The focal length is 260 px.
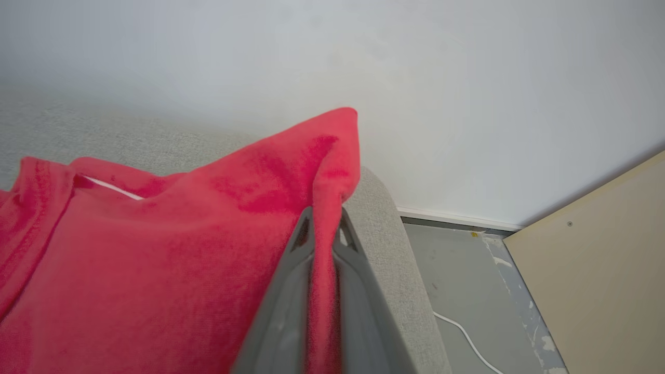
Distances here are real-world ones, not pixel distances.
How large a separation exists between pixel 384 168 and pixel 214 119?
356 mm

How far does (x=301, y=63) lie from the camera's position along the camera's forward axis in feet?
1.177

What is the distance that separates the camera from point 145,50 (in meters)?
0.314

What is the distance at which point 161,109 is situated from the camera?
383mm

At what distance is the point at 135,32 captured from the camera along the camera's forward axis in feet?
0.972

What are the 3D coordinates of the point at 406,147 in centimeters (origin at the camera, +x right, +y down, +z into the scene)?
(15.6, -7.9, 53.1)

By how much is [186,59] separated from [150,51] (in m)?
0.042

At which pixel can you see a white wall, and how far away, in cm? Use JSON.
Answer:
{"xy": [467, 104], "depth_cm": 46.1}

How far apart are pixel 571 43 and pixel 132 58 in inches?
25.32

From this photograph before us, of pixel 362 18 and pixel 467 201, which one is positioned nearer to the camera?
pixel 362 18

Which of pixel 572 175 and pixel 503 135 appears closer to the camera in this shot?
pixel 503 135

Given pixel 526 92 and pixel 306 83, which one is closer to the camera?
pixel 306 83

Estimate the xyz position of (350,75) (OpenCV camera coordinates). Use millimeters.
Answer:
(29, -166, 385)

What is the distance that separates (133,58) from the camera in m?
0.320

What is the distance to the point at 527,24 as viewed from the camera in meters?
0.355

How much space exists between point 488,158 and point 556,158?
19.7 cm

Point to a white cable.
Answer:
(467, 337)

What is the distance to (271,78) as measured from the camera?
37.0cm

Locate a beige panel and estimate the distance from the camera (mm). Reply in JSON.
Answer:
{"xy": [597, 259], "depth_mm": 620}

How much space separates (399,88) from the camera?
414mm
